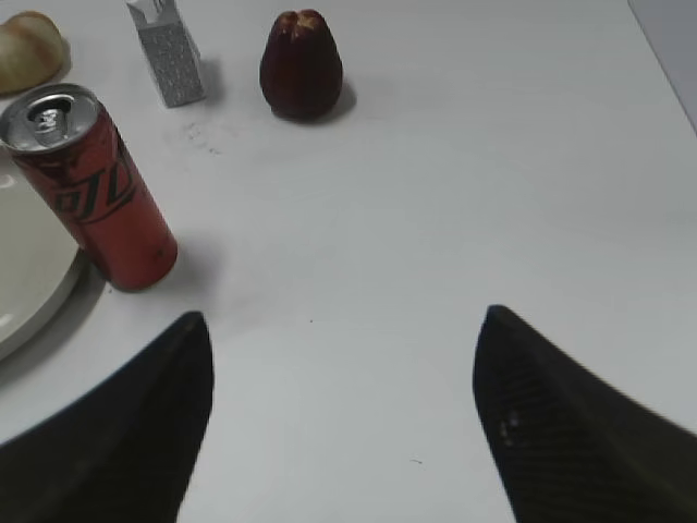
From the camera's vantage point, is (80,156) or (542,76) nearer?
(80,156)

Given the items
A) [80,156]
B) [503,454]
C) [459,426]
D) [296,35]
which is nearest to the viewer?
[503,454]

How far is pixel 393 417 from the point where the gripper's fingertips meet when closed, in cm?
22.6

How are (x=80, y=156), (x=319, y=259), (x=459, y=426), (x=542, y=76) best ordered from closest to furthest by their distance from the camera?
(x=80, y=156) < (x=459, y=426) < (x=319, y=259) < (x=542, y=76)

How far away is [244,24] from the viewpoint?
577 mm

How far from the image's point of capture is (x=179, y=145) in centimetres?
47.8

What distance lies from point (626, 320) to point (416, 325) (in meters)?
0.138

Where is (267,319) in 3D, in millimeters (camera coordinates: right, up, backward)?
(-58, -55, -373)

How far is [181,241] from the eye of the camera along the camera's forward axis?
1.367 feet

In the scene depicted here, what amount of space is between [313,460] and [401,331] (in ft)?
0.325

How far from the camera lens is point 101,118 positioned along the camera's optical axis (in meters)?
0.295

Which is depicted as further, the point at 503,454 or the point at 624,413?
the point at 503,454

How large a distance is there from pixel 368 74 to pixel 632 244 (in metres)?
0.280

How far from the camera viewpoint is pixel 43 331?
14.87 inches

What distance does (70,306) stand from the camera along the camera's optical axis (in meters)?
0.389

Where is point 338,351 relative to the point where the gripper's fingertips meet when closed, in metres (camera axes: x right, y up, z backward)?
(-0.007, -0.048, -0.235)

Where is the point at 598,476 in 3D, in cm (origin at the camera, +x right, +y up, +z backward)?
(3.3, -3.1, -7.1)

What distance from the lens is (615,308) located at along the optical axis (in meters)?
0.363

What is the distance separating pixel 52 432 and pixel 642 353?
1.167 ft

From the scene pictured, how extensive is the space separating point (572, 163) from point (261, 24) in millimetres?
352

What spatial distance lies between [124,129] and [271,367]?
28.1cm

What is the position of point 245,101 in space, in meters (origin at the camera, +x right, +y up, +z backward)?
(-0.100, 0.132, -0.507)

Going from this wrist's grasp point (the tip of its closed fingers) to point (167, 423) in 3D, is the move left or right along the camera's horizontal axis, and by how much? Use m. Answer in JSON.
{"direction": "left", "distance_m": 0.030}

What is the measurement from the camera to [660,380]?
0.333 m

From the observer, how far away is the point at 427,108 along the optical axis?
48.7 cm

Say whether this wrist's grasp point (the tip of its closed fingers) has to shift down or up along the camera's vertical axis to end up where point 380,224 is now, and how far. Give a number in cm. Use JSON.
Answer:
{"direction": "up", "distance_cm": 3.8}

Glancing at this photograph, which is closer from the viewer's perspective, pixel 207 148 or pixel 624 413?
pixel 624 413
